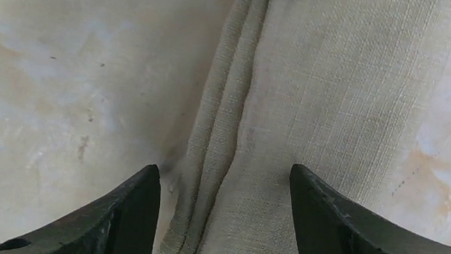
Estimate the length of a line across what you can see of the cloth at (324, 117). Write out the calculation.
True size ≈ 8.3 cm
Opposite edges: (210, 68), (404, 152)
Apparent size = √((404 - 210)² + (152 - 68)²) = 211 px
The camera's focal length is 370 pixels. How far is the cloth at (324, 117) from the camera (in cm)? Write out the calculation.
Distance = focal length · true size / apparent size = 370 · 8.3 / 211 = 14.6 cm
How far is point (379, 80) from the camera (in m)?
0.14
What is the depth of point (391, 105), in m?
0.14
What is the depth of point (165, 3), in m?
0.14
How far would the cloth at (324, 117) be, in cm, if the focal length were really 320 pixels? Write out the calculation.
Distance = focal length · true size / apparent size = 320 · 8.3 / 211 = 12.6 cm
